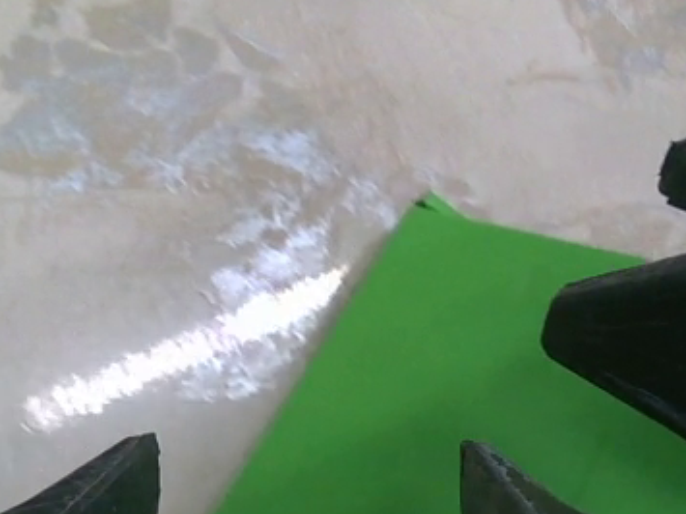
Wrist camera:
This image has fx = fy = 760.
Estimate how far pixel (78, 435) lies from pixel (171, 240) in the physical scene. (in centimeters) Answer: Approx. 6.4 cm
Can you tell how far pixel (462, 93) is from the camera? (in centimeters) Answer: Approx. 28.5 cm
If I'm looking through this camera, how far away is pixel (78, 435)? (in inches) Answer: Approx. 8.0 in
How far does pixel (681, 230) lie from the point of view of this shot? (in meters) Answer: Approx. 0.298 m
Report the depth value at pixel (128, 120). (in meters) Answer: Approx. 0.239 m
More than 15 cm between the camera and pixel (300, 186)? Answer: Yep
